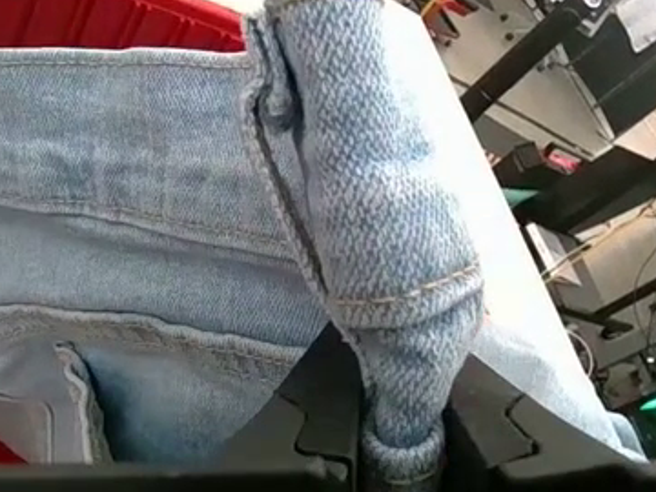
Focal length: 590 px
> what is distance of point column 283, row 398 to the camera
72 mm.
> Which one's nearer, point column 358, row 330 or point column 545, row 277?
Point column 358, row 330.
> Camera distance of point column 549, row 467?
58 mm.
